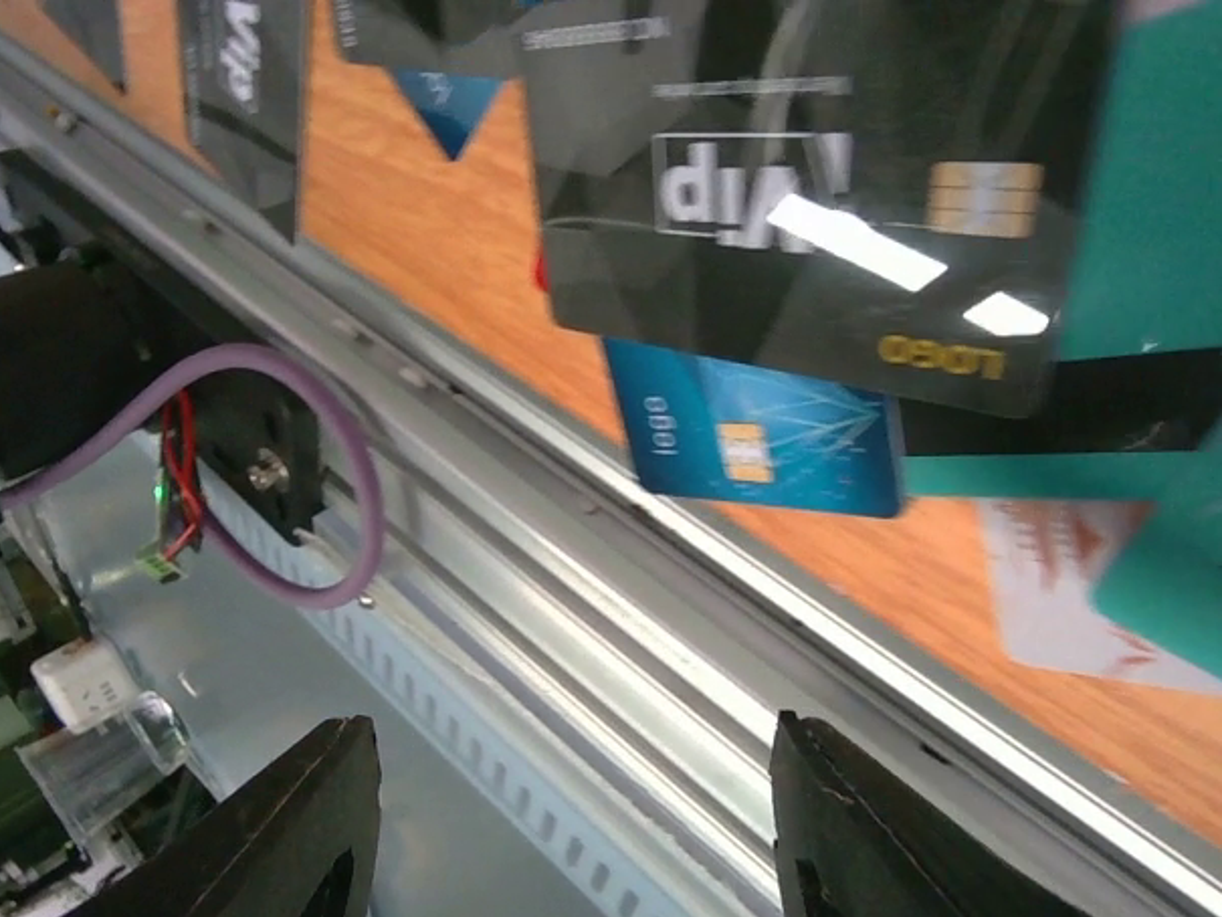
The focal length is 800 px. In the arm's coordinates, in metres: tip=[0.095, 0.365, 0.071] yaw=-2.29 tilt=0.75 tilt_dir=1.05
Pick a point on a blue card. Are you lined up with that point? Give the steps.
Blue card: pixel (718, 429)
Going straight down, the gripper lands at: (827, 528)
Error right in the picture ≈ -0.022 m
Error up in the picture ≈ 0.011 m
Picture right, in the arm's axes = (cos(yaw), sin(yaw)) = (cos(-2.29), sin(-2.29)) = (-0.659, -0.752)
Picture up, in the arm's axes = (-sin(yaw), cos(yaw)) = (0.752, -0.659)
Move = error right × picture right + error up × picture up = -0.022 × (-0.659, -0.752) + 0.011 × (0.752, -0.659) = (0.023, 0.009) m
Goal = tip + move = (0.095, 0.365) + (0.023, 0.009) = (0.118, 0.374) m
Distance to move = √(0.023² + 0.009²) = 0.025 m
Lined up (within 0.02 m)? 0.025 ≥ 0.02, so no
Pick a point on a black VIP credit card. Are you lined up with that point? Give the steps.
Black VIP credit card: pixel (909, 140)
Going straight down, the gripper lands at: (827, 528)
Error right in the picture ≈ 0.001 m
Error up in the picture ≈ 0.062 m
Picture right, in the arm's axes = (cos(yaw), sin(yaw)) = (cos(-2.29), sin(-2.29)) = (-0.659, -0.752)
Picture up, in the arm's axes = (-sin(yaw), cos(yaw)) = (0.752, -0.659)
Move = error right × picture right + error up × picture up = 0.001 × (-0.659, -0.752) + 0.062 × (0.752, -0.659) = (0.046, -0.042) m
Goal = tip + move = (0.095, 0.365) + (0.046, -0.042) = (0.141, 0.323) m
Distance to move = √(0.046² + (-0.042)²) = 0.062 m
Lined up (within 0.02 m)? 0.062 ≥ 0.02, so no
